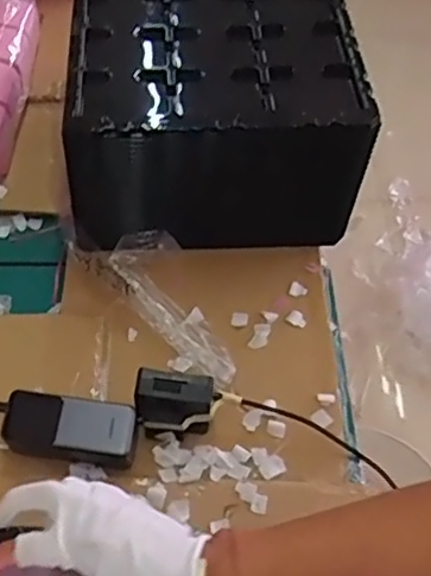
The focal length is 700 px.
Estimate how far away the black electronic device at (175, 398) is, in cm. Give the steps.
Edge pixels: (134, 398), (217, 398)
True size ≈ 8.5 cm
Size in the image = 217 - 134 = 83 px
Depth = focal length · true size / size in the image = 700 · 8.5 / 83 = 71.7 cm
